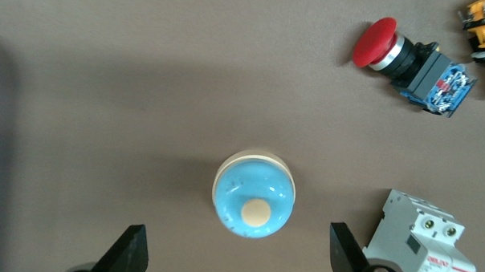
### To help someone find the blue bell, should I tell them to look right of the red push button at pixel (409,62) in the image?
no

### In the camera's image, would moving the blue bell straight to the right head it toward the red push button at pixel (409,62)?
yes

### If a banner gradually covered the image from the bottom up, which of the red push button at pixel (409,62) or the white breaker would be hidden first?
the white breaker

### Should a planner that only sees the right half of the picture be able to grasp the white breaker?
yes

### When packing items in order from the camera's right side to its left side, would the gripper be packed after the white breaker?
yes

